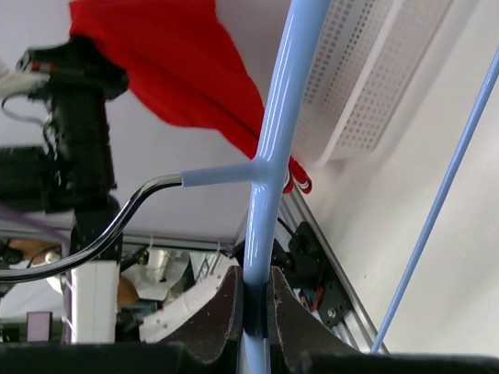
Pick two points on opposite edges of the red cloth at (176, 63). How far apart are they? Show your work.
Real span ≈ 13.8 cm
Endpoints: (141, 101), (217, 21)
Span in the image = √((217 − 141)² + (101 − 21)²) = 110 px
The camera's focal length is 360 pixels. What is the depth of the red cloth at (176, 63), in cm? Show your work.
Distance = focal length × real span / span in the image = 360 × 13.8 / 110 = 45.2 cm
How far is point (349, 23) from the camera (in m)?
0.607
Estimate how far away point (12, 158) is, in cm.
36.1
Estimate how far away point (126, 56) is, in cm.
40.6
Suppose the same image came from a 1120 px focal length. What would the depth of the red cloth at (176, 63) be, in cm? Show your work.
Distance = focal length × real span / span in the image = 1120 × 13.8 / 110 = 140.5 cm
